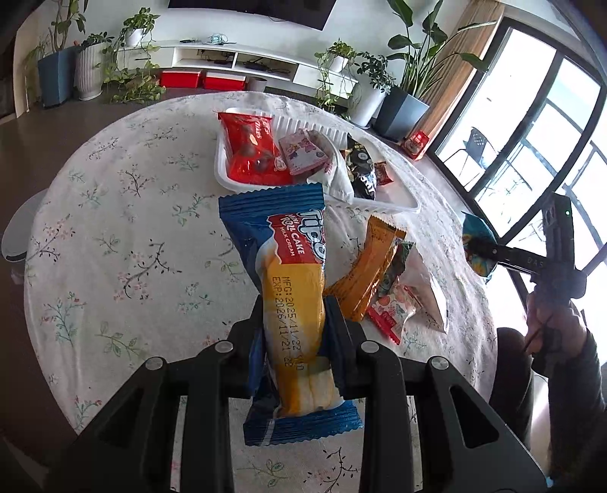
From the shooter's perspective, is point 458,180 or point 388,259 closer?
point 388,259

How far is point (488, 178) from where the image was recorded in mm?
1731

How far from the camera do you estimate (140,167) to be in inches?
9.09

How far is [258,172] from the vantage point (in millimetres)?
264

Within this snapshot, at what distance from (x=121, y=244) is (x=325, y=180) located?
22.1cm

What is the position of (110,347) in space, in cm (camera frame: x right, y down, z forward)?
(-13.3, 7.5, 11.7)

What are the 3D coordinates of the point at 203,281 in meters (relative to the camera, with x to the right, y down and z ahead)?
(-0.076, 0.031, 0.181)

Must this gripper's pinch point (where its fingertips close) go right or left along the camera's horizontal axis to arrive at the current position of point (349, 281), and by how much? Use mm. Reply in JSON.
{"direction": "right", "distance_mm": 50}

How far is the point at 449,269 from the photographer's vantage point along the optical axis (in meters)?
0.30

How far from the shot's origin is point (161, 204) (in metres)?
0.21

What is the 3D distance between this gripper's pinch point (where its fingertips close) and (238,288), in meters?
0.07

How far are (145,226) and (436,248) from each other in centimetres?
39.2

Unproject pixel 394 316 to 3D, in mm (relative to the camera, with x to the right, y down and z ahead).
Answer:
(94, 69, 201)

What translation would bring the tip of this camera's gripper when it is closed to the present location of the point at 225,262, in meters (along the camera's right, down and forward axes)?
(-0.061, -0.018, 0.069)

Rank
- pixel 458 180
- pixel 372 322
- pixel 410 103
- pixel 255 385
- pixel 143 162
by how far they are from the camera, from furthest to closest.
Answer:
pixel 458 180 > pixel 410 103 > pixel 143 162 > pixel 372 322 > pixel 255 385

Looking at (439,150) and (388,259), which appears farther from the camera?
(439,150)

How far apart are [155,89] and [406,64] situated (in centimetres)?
218.6

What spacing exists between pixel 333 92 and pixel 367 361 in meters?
2.09

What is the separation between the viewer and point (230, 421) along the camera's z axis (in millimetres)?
121

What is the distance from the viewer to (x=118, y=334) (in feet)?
0.41

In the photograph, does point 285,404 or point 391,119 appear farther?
point 391,119

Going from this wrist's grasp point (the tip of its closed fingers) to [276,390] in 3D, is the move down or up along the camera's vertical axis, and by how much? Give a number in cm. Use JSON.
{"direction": "down", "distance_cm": 3.1}

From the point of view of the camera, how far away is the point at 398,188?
0.34 meters

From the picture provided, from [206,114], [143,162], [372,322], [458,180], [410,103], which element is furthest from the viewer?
[458,180]

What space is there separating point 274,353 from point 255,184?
207 millimetres

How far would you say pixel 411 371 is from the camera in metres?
0.07

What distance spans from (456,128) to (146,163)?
119.28 inches
